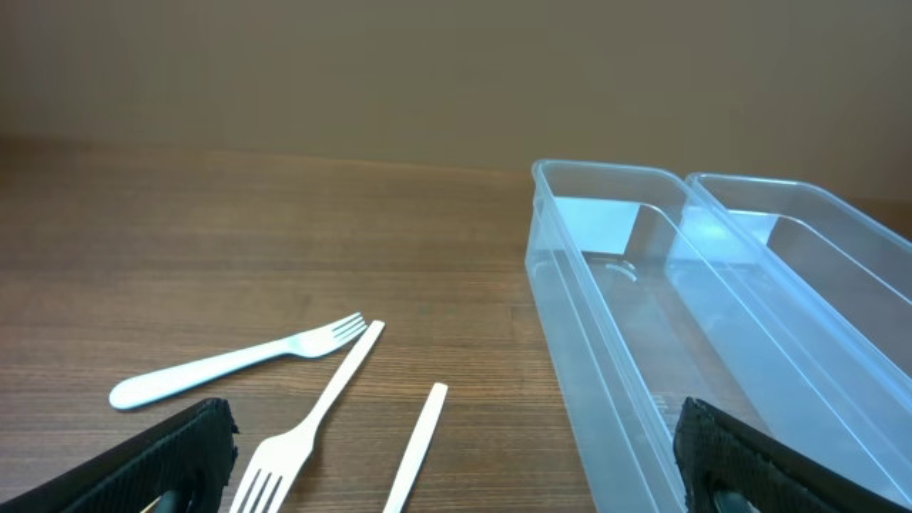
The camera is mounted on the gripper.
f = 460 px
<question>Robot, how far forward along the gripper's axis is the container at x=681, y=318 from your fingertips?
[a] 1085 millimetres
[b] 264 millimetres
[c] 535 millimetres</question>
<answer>[b] 264 millimetres</answer>
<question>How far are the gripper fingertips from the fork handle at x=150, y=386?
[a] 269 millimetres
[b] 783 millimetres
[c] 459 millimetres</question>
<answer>[a] 269 millimetres</answer>
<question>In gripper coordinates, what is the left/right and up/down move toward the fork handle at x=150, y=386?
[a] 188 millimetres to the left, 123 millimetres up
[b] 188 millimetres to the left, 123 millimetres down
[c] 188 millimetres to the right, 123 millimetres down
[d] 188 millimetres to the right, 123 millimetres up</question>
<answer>[b] 188 millimetres to the left, 123 millimetres down</answer>
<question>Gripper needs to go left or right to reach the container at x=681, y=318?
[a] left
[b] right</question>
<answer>[b] right</answer>
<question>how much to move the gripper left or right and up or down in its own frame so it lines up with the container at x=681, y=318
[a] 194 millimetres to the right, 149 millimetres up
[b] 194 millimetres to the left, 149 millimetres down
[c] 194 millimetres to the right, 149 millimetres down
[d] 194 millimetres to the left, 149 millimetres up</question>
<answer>[c] 194 millimetres to the right, 149 millimetres down</answer>
